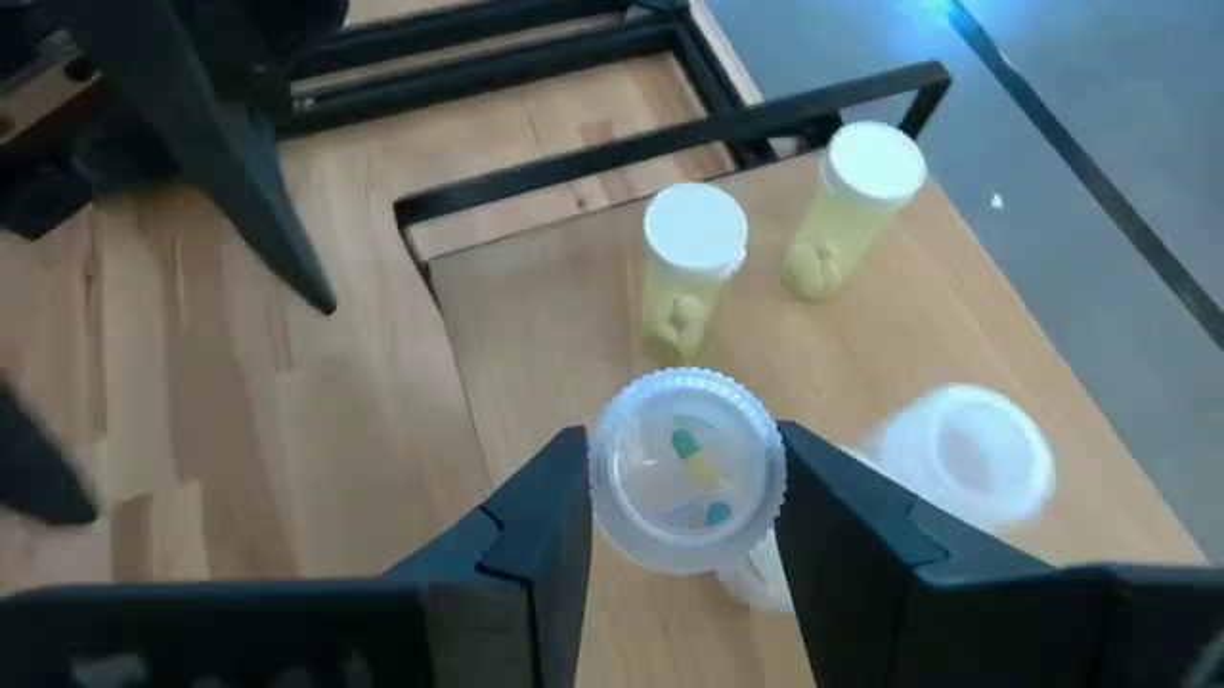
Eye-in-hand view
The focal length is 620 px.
With the gripper fingers opening to 1 centimetre, is the white cap at (695, 222) too wide to fit between them?
Answer:
yes
Would moving the bottle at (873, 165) left or right bring it to the horizontal centre of the image?
Answer:
left
To move the bottle at (873, 165) onto the spot where the white cap at (695, 222) is, which way and how far in camera left/right, up/down and forward/back?
Answer:
left: 4.9 centimetres, then down: 1.7 centimetres, then back: 0.8 centimetres
